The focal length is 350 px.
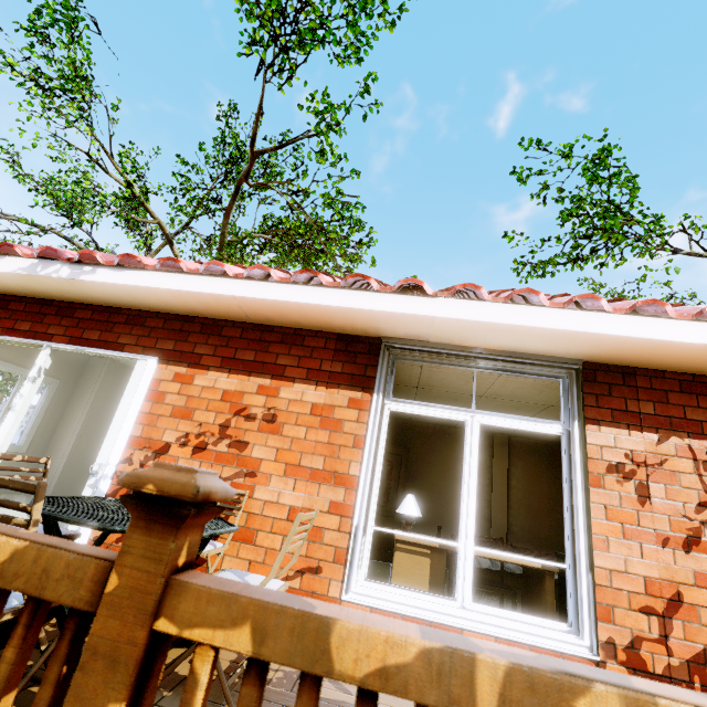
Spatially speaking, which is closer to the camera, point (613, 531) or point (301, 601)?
point (301, 601)

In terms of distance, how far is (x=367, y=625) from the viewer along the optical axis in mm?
505

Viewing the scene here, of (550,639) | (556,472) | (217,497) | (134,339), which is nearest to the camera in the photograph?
(217,497)

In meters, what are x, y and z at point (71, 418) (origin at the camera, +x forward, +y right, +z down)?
(7.10, -5.67, 1.30)

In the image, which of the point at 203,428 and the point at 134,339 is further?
the point at 134,339

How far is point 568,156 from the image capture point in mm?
8250

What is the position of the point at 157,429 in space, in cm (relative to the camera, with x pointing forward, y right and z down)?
(375, -208, 80)

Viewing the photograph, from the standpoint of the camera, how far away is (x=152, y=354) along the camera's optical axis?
4.10 metres

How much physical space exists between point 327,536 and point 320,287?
7.59 feet

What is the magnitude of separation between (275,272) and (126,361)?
581cm

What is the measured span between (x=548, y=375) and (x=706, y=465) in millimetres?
1439

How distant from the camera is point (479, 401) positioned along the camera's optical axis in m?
5.79

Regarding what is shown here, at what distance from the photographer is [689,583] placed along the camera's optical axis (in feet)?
9.20

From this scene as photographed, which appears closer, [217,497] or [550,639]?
[217,497]

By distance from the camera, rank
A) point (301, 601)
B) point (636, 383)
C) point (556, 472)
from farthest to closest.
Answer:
point (556, 472) → point (636, 383) → point (301, 601)

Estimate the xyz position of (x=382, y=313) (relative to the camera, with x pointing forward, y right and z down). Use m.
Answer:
(3.34, 0.28, -0.38)

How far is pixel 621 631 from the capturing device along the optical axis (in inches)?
108

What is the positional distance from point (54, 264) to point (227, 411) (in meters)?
2.56

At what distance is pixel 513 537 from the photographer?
713 centimetres

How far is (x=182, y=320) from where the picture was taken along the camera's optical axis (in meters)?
4.23

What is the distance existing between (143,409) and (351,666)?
13.4ft

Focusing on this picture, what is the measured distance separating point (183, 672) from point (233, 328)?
118 inches

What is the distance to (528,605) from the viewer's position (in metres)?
3.36
